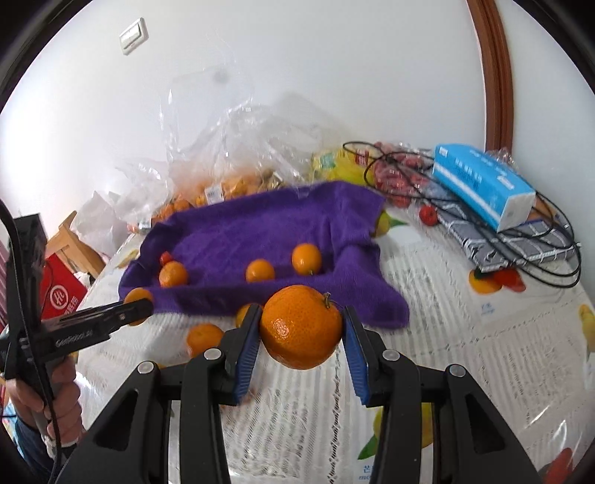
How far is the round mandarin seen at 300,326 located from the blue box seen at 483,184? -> around 11.1 in
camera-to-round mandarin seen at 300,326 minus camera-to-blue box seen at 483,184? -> around -4.4 in
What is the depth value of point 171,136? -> around 10.3 in
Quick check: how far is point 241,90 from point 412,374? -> around 17.1 in
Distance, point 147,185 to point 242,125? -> around 8.8 in
